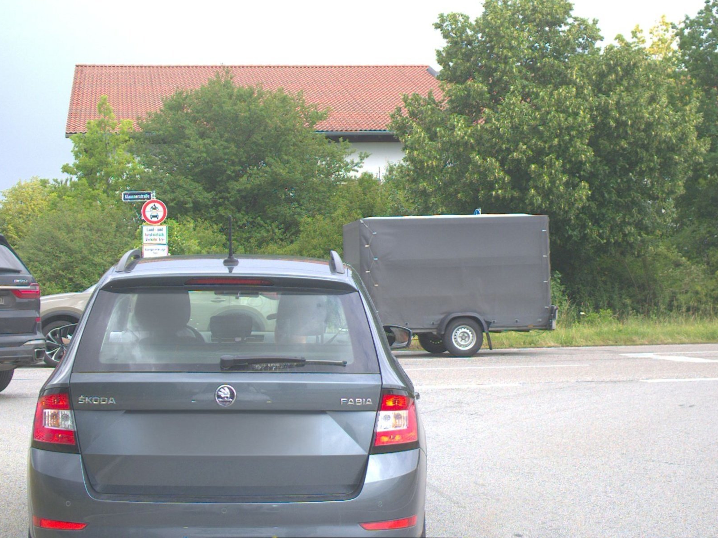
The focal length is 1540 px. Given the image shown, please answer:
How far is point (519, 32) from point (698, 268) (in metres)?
8.65

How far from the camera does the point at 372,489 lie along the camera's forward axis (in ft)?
18.8

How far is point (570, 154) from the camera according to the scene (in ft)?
116

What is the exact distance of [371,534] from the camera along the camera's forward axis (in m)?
5.69

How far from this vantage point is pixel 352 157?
44.1 meters

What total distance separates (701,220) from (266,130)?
1343 cm

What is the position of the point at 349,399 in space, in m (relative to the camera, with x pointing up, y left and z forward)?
(-0.48, 0.03, 5.73)

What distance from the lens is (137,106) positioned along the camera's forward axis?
183ft

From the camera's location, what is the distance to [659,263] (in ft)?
133

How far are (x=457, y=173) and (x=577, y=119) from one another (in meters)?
3.06

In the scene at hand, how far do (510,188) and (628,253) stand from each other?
4.84 metres

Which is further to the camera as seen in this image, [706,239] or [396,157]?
[396,157]

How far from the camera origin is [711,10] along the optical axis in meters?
46.2

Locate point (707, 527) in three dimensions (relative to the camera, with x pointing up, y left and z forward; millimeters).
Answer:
(-1407, -1901, 8439)

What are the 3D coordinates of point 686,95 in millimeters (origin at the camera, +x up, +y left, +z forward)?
(4946, -9409, 44322)

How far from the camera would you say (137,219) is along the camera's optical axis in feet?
138

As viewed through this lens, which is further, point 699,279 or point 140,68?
point 140,68

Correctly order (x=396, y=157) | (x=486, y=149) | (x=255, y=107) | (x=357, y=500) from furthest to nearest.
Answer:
(x=396, y=157) > (x=255, y=107) > (x=486, y=149) > (x=357, y=500)

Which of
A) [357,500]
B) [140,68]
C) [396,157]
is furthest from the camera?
[140,68]

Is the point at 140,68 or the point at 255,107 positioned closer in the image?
the point at 255,107

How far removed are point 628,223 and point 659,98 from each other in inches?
124

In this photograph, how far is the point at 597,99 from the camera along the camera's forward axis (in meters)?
35.7

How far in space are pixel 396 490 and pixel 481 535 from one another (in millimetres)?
2460
